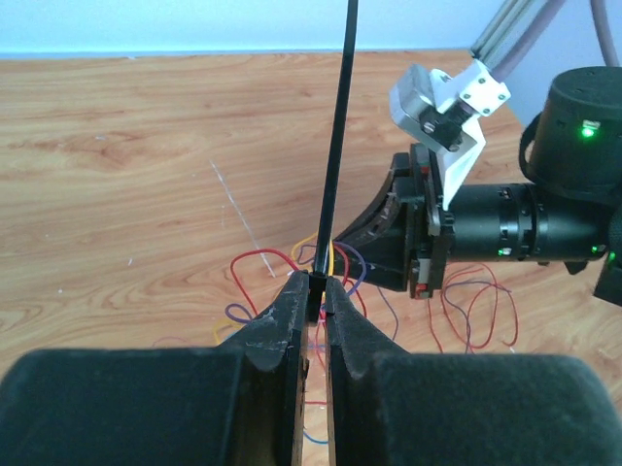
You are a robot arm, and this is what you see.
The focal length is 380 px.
Prompt: If I'm looking through this camera, how far away is the spot at pixel [103, 224]? Tell me briefly.
Response: Estimated at 38.9 cm.

Prompt: farther from camera: the spot at pixel [362, 302] than the spot at pixel [37, 307]? True or false?
Response: True

Prompt: Work out how far the spot at pixel [201, 181] is from the camera's viewpoint. Tell me briefly.
Response: Estimated at 44.6 cm.

Prompt: Straight-line distance, the spot at pixel [103, 224] to the spot at pixel [201, 181]? Tell me briefly.
Response: Straight line: 11.5 cm.

Prompt: How far apart, point to point, are the spot at pixel [362, 302] and the spot at pixel [37, 307]? Tell me briefly.
Response: Just about 31.7 cm.

Prompt: Quick one: depth of the spot at pixel [375, 323]? Tell me briefly.
Response: It's 42.6 cm away.

Prompt: What's the depth to the spot at pixel [189, 172]? Tell me briefly.
Response: Around 44.7 cm.

Prompt: What is the direct line distance between the spot at pixel [470, 317] and the spot at pixel [375, 323]? Tell me briefly.
Response: Straight line: 12.9 cm.

